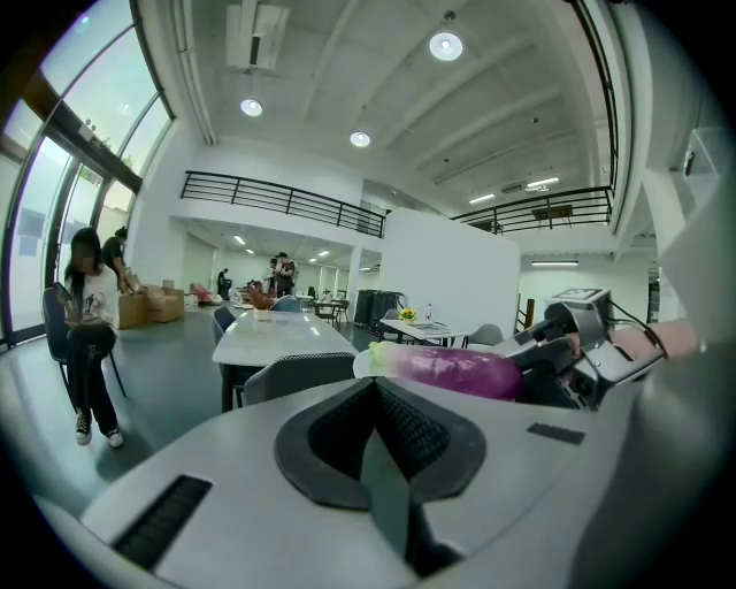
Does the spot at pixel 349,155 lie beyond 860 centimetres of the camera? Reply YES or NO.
NO

